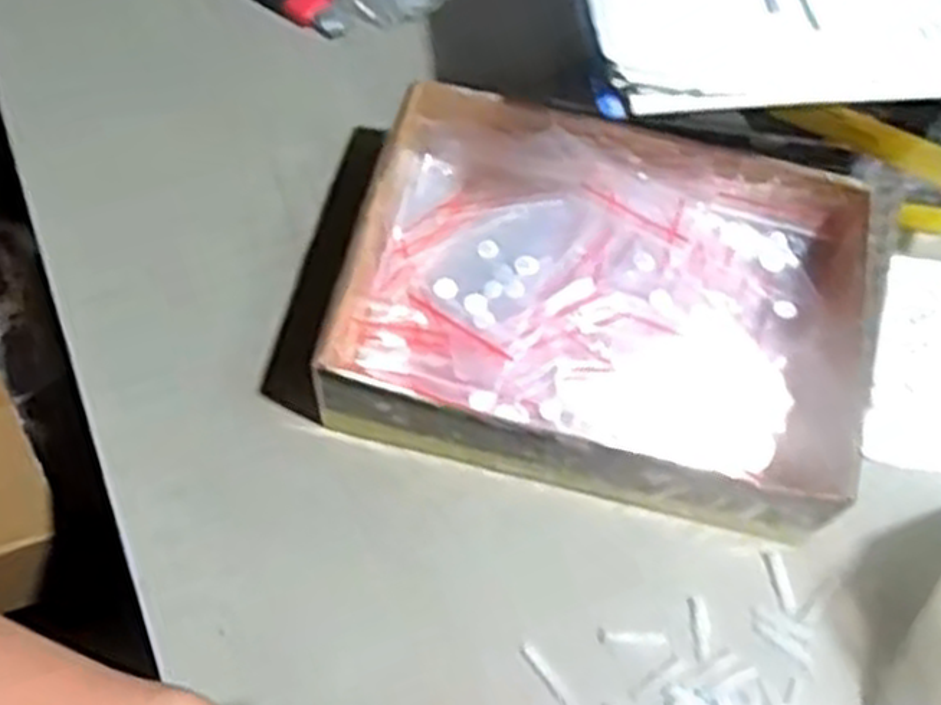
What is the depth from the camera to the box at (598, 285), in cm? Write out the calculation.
Edges: (345, 253), (873, 380)
True size across the view ≈ 27.6 cm
Size in the image = sqrt((873 - 345)^2 + (380 - 253)^2) = 543 px
Focal length ≈ 1110 px
Distance = focal length * true size / size in the image = 1110 * 27.6 / 543 = 56.4 cm
